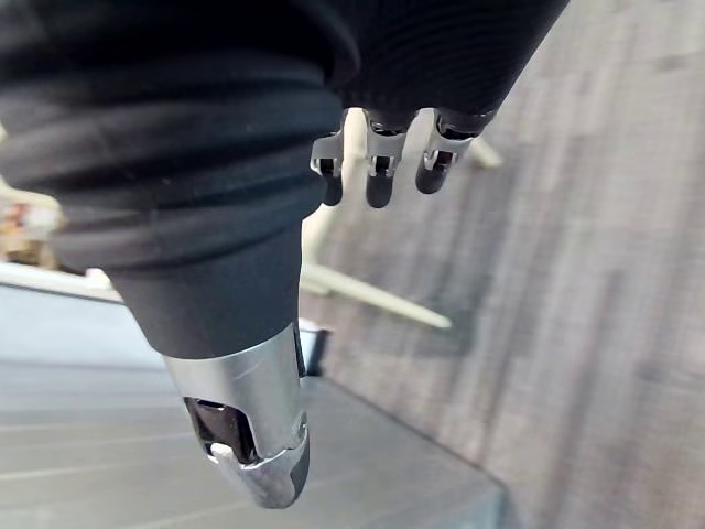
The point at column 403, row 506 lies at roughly 41.0cm from the camera.
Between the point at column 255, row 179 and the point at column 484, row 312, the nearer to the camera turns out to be the point at column 255, row 179.
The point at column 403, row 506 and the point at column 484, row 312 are 36.6cm apart.
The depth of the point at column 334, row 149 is 14.6cm.
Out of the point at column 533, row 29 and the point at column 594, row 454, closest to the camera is the point at column 533, row 29.
